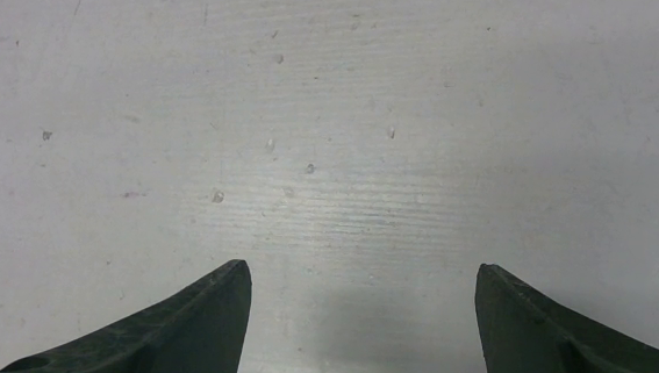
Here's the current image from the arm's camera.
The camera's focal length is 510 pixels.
What's the camera depth reading for pixel x=229, y=171?
Answer:
9.0 inches
How far is pixel x=20, y=34 away from pixel x=487, y=273?
Answer:
10.1 inches
How far is pixel x=137, y=191 from me, looking through this camera?
Answer:
9.3 inches
How far off is pixel x=229, y=171 from pixel x=137, y=191?
Answer:
1.8 inches
For this image, determine the depth of pixel x=20, y=34.
Answer:
10.4 inches
Can you tell how far pixel x=487, y=273 is from the camera?
Answer:
5.3 inches
Looking at this photo, what's the depth of pixel x=400, y=106?
Answer:
8.5 inches
